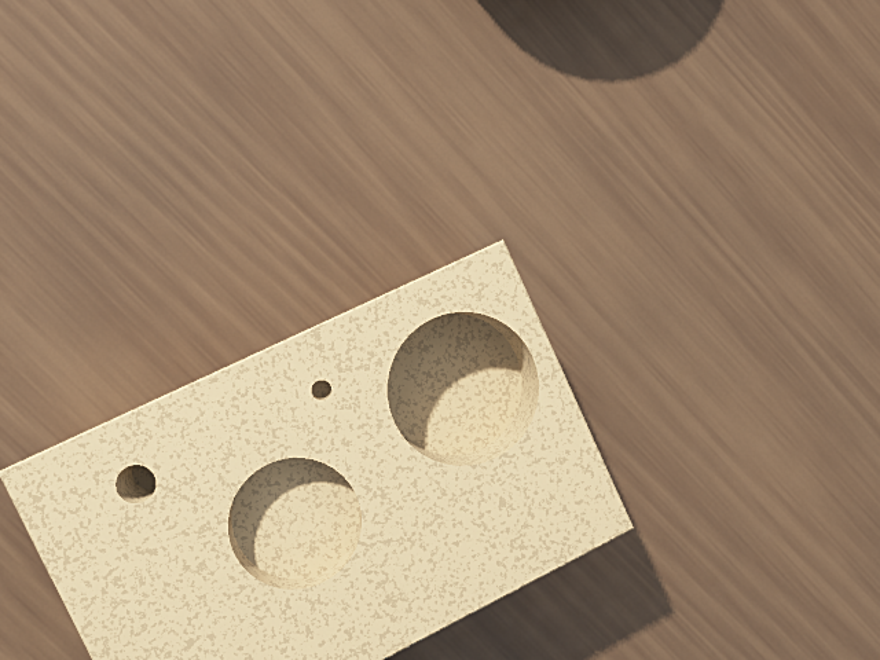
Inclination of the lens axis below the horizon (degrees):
82
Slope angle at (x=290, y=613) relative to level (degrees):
0
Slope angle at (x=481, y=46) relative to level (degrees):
0
